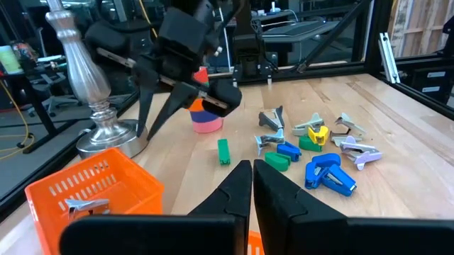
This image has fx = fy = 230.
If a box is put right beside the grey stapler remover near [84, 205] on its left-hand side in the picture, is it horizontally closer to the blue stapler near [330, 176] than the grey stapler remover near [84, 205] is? no
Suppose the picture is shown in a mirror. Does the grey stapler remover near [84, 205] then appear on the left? no
